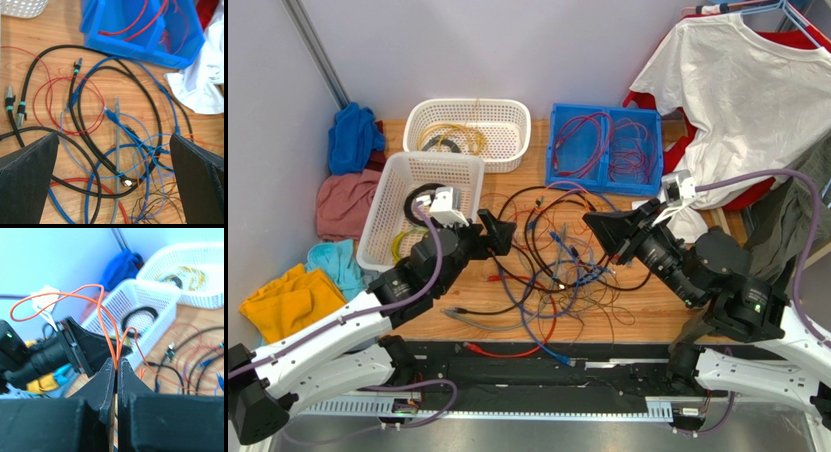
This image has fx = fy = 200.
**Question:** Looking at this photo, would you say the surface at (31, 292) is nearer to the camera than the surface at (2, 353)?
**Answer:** No

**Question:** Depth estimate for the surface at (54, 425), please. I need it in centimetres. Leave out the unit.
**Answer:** 3.2

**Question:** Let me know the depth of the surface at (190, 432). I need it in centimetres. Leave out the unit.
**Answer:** 3.0

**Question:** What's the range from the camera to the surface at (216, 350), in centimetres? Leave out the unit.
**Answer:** 52.7

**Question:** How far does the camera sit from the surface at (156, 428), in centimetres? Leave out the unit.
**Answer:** 3.1

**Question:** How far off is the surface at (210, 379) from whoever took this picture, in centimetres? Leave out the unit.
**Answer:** 49.1

